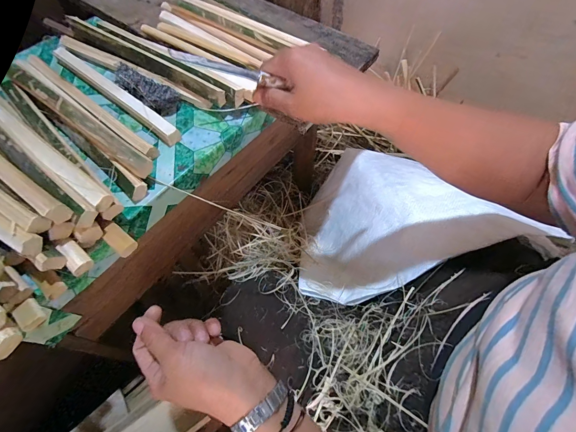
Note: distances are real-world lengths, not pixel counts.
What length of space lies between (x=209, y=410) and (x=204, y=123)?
34.0 centimetres

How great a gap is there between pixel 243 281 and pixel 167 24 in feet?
1.451

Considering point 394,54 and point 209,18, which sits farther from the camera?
point 394,54

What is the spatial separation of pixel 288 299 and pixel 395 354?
183 mm

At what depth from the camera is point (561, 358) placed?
19.8 cm

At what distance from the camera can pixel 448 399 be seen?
262 mm

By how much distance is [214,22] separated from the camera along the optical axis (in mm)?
461

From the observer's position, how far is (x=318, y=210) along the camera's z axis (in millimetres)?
693

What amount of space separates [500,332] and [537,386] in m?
0.066

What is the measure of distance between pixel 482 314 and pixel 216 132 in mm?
386

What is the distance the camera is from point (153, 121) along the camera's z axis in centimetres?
39.8

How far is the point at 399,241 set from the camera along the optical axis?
19.65 inches

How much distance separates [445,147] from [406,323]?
209mm

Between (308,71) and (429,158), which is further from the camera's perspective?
(429,158)

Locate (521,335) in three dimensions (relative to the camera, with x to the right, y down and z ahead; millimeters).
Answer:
(184, 94, 236)

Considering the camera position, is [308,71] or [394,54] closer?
[308,71]

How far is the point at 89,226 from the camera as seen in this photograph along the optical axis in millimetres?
297

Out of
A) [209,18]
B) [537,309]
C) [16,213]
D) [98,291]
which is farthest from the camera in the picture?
[209,18]

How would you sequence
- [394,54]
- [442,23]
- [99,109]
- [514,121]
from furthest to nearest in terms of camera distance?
[394,54] → [442,23] → [99,109] → [514,121]

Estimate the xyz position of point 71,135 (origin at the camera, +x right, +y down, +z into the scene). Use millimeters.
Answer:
(-283, -106, 396)

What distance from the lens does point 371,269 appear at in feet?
1.671

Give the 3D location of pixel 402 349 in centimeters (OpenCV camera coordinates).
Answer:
(13.2, 15.5, 34.8)

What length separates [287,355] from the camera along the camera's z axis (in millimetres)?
426
